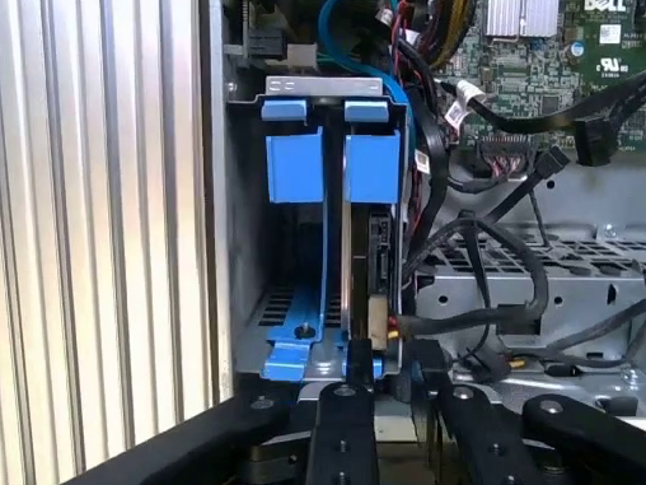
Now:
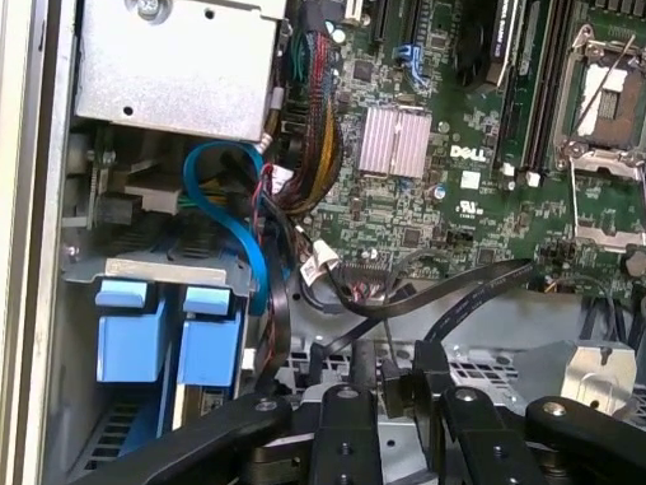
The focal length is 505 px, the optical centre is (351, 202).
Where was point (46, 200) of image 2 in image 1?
[210, 8]
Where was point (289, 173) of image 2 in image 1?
[418, 34]
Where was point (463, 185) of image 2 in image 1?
[602, 40]
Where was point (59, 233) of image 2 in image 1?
[223, 52]
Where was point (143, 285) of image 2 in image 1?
[302, 102]
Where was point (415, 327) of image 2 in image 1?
[563, 207]
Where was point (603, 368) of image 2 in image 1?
out of view
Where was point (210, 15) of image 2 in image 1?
out of view
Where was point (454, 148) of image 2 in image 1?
[588, 0]
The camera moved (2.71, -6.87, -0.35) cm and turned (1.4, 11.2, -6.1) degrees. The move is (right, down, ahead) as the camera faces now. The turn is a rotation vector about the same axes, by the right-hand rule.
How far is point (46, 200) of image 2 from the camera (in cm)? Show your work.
Same point in image 1: (210, 8)
Lens distortion: small
With the camera's turn undone = (210, 8) rotated by (-1.4, -11.2, 6.1) degrees = (121, -12)
Shift in y = -12 − 200 = -212 px
Pixels from centre = -12 − 202 = -214 px
Depth = (focal length × move down − pixels from centre × move ahead) ÷ shift = (505 × (-6.87) − (-214) × (-0.35)) ÷ (-212) = (-3469.35 − 74.9) ÷ (-212) = -3544.25 ÷ (-212) = 16.7 cm
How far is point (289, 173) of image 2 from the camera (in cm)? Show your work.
Same point in image 1: (418, 34)
Lens distortion: small
With the camera's turn undone = (418, 34) rotated by (-1.4, -11.2, 6.1) degrees = (335, 52)
Shift in y = 52 − 173 = -121 px
Pixels from centre = 52 − 202 = -150 px
Depth = (focal length × move down − pixels from centre × move ahead) ÷ shift = (505 × (-6.87) − (-150) × (-0.35)) ÷ (-121) = (-3469.35 − 52.5) ÷ (-121) = -3521.85 ÷ (-121) = 29.1 cm
